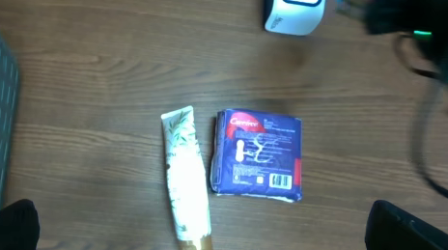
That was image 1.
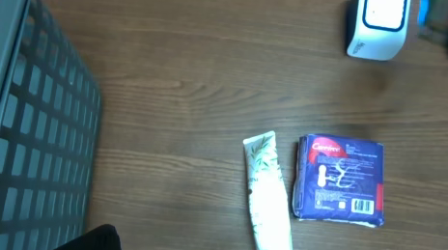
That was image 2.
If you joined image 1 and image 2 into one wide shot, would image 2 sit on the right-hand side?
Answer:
No.
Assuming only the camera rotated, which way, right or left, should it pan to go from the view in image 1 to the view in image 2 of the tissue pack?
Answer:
Left.
